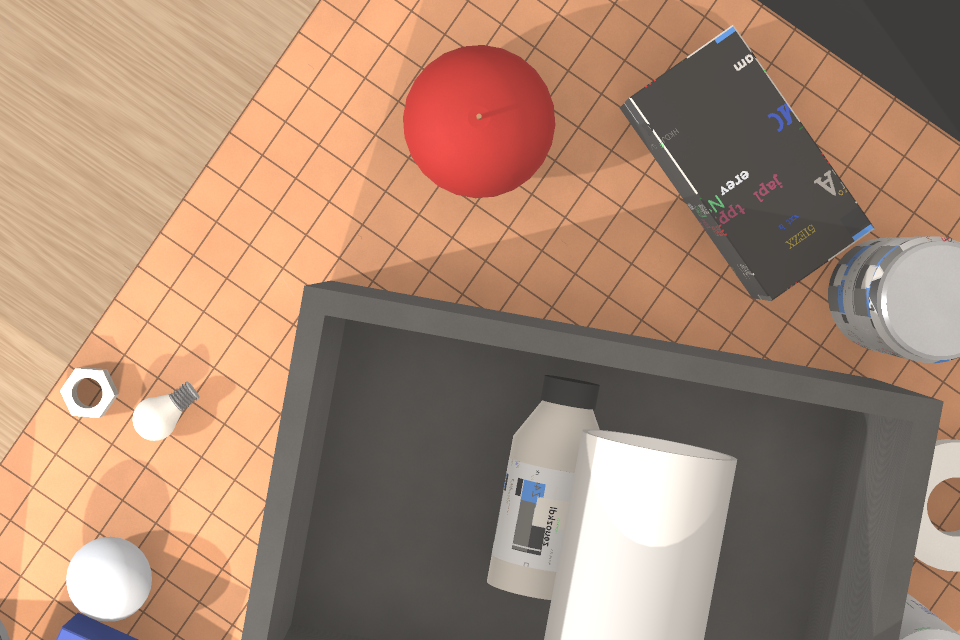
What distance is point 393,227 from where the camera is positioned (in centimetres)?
112.1

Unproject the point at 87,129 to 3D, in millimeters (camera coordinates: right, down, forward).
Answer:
(-352, -171, 1853)

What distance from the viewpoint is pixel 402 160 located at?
1120mm

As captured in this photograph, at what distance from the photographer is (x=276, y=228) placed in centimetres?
112.1

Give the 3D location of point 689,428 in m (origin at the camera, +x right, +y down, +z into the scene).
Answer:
(0.114, 0.059, 1.122)

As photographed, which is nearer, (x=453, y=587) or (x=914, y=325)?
(x=914, y=325)

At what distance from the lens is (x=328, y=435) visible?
1.122 meters

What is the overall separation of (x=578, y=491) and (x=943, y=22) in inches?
22.91

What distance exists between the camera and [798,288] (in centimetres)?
112.2

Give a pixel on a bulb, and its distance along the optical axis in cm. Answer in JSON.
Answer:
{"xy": [162, 412], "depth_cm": 110.3}

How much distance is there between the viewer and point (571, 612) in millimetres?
1028

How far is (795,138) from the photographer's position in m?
1.044

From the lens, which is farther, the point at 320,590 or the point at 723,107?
the point at 320,590

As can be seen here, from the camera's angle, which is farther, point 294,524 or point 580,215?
point 580,215

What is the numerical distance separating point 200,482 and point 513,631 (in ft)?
0.620

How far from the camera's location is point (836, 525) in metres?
1.093

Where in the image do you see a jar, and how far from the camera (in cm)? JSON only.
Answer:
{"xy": [900, 297], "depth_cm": 97.8}

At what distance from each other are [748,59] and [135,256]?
0.931 metres

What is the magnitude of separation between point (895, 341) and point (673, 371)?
0.114 m
